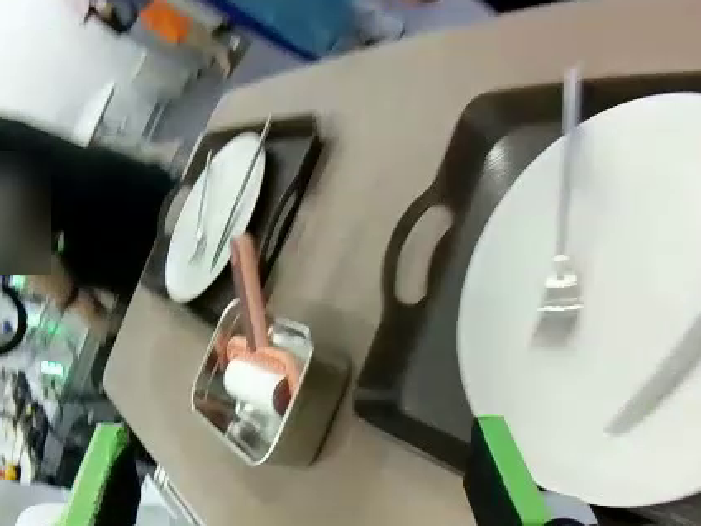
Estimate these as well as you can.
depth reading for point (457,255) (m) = 0.484
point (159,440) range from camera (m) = 0.766
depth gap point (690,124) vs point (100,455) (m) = 0.219
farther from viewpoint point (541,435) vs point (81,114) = point (81,114)
